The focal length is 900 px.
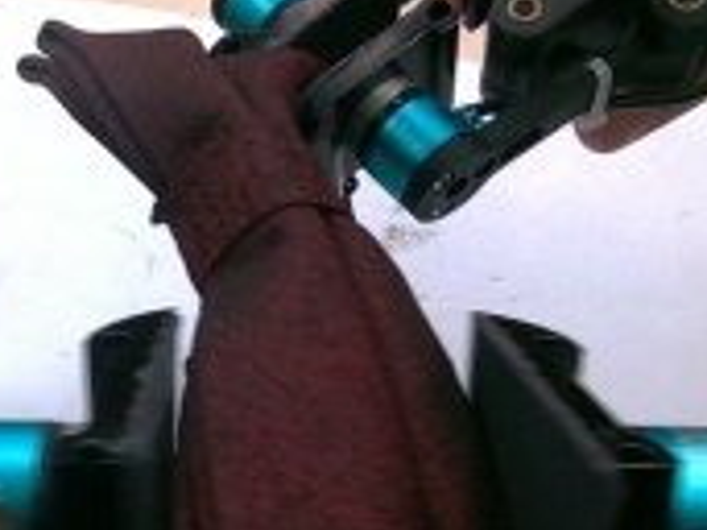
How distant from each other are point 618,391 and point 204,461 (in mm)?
274

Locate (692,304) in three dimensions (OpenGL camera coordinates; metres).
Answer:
(0.132, -0.017, -0.374)

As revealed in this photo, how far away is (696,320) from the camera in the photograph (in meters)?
0.37

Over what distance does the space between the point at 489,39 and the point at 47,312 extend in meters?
0.25

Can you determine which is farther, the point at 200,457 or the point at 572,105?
the point at 572,105

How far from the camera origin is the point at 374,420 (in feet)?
0.29

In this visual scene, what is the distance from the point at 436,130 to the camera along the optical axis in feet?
0.45

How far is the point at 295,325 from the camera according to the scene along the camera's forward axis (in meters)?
0.09

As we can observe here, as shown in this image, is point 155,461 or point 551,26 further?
point 551,26

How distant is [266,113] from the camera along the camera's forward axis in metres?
0.13

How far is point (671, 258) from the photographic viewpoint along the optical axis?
39.5 cm

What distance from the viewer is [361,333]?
94mm

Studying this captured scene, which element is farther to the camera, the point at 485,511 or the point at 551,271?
the point at 551,271

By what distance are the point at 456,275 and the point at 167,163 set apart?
0.26 metres

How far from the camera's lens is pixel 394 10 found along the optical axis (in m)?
0.15

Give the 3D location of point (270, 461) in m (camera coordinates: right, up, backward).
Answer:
(-0.008, -0.019, -0.084)

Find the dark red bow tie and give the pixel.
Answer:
(332, 469)

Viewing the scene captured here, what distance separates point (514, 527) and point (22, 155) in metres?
0.38
